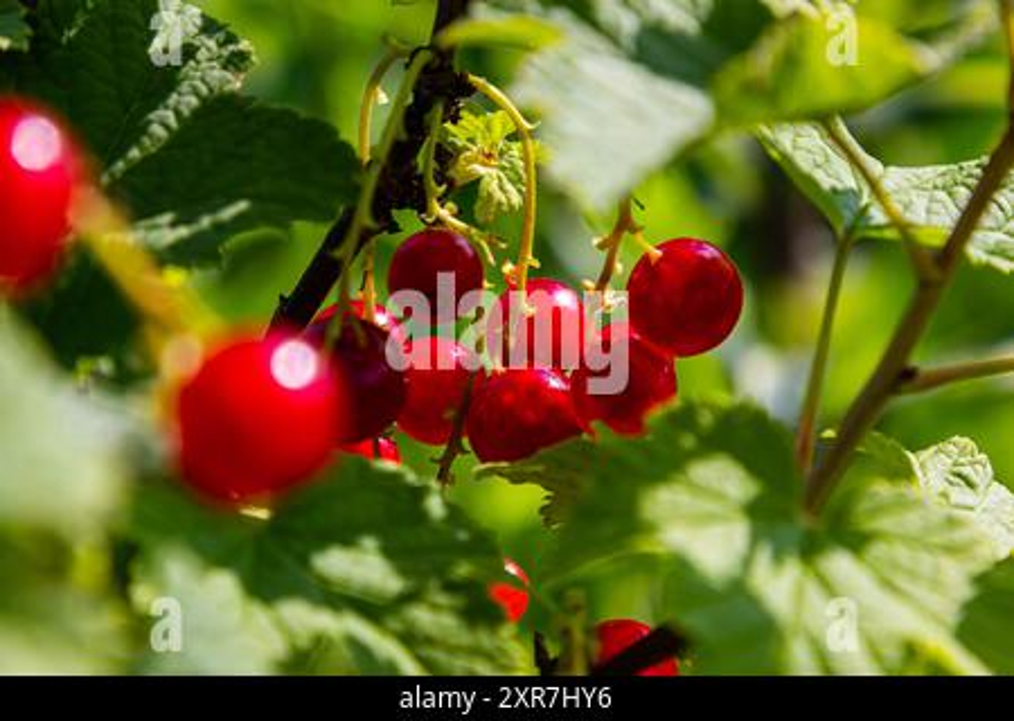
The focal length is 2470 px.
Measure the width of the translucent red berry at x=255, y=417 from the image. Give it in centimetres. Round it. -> 1 centimetre
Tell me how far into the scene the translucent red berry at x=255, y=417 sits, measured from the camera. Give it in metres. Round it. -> 0.14 metres
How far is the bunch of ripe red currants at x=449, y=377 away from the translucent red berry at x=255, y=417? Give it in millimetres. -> 56 millimetres
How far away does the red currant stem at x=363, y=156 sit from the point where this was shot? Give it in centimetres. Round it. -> 18 centimetres
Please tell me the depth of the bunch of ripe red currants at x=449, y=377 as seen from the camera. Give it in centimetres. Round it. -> 20 centimetres
